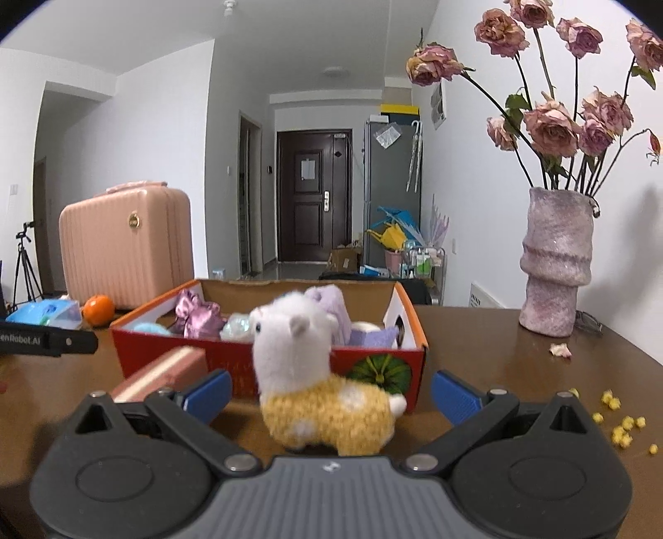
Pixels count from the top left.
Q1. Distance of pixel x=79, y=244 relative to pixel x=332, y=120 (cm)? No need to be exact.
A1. Approximately 460 cm

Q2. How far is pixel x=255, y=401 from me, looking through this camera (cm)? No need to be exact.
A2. Approximately 29 cm

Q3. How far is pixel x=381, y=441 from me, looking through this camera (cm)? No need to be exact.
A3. Approximately 21 cm

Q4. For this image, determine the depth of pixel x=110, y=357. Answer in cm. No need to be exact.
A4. Approximately 35 cm

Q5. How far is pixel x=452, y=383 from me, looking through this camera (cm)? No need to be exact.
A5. Approximately 11 cm

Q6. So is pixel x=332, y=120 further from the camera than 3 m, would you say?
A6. Yes

